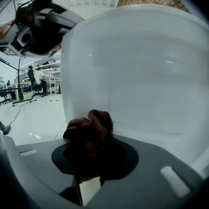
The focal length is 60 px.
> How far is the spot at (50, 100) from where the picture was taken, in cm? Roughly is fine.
112 centimeters
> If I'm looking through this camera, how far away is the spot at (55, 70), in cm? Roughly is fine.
200 centimeters
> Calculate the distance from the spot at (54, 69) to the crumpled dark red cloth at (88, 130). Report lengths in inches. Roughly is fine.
132 inches
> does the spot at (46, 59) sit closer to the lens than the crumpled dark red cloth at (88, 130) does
nope
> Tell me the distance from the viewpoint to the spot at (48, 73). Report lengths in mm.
1851 millimeters
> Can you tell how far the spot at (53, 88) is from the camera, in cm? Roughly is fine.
214 centimeters
